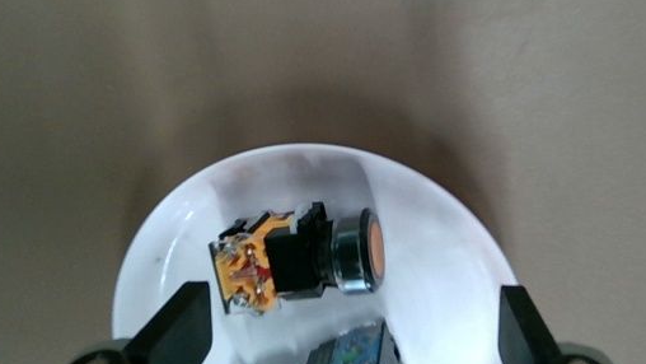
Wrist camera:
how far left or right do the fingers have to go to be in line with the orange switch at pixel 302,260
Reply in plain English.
Looks like 2.5 centimeters to the left.
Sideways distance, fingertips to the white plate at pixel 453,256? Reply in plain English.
That's 3.9 centimeters to the right.
